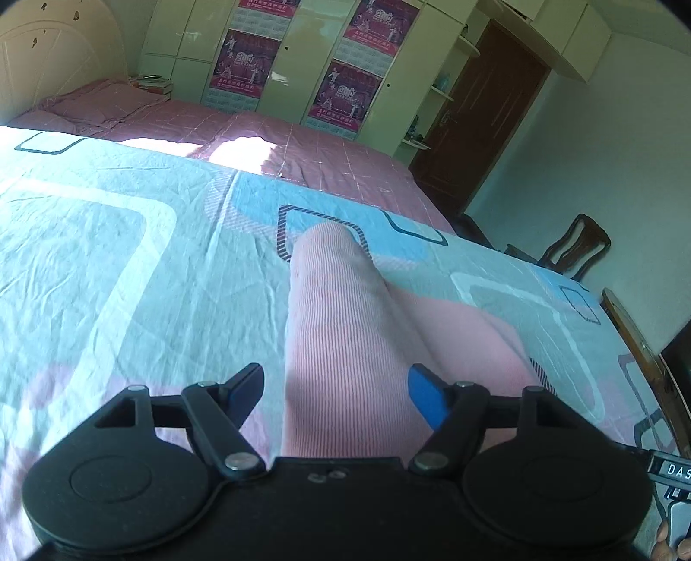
**Give the range difference of pixel 591,163 relative to pixel 538,344. Use centimeters.**
148.1 centimeters

**Is a pink cover visible?**
yes

**Depth of pixel 555,449 from the viewer in centimeters?**
5.5 centimeters

**Given the patterned bedsheet at 130,242 and pixel 224,504, return the one closer to the camera.**
pixel 224,504

